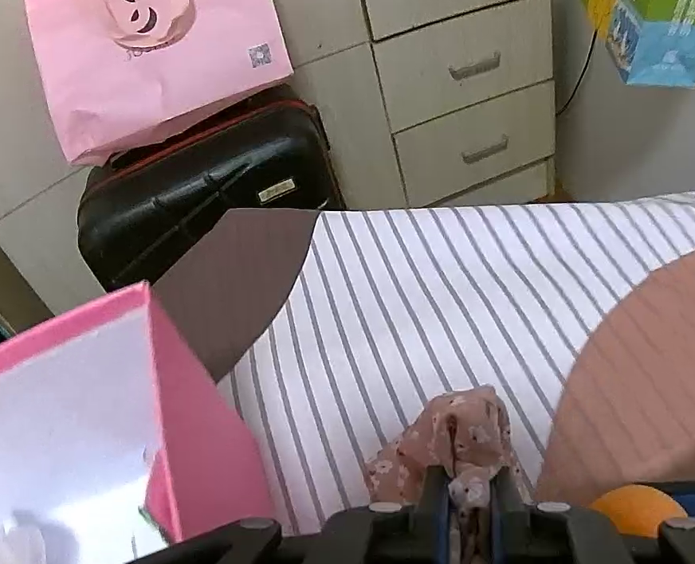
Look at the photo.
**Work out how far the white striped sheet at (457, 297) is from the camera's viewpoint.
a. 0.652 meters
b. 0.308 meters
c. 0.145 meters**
b.

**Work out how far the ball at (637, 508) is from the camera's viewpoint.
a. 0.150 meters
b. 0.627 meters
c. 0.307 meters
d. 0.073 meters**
a.

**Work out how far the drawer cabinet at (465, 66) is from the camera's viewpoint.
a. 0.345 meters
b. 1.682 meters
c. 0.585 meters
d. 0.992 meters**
d.

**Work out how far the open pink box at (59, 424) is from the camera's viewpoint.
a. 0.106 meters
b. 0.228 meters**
b.

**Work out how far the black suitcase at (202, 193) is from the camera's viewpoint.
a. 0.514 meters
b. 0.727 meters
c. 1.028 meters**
b.

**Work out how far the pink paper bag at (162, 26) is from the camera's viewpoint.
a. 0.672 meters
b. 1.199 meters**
a.

